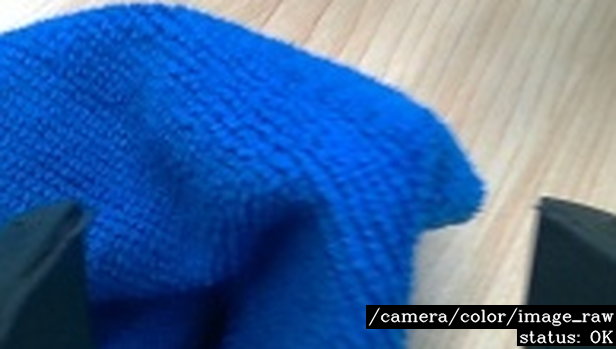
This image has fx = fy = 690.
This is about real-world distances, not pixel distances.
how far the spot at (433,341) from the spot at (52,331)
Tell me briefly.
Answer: approx 96 mm
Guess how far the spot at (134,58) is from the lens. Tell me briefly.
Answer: Depth: 115 mm.
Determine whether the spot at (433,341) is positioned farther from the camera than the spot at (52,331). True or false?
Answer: true
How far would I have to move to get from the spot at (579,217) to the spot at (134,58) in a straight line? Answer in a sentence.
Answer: It's about 72 mm.
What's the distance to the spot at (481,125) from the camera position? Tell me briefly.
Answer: 194 mm.
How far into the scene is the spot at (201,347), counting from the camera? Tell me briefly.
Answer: Depth: 136 mm.
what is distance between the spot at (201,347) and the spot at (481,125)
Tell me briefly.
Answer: Somewhere around 102 mm.
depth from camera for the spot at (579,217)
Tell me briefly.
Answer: Somewhere near 95 mm.
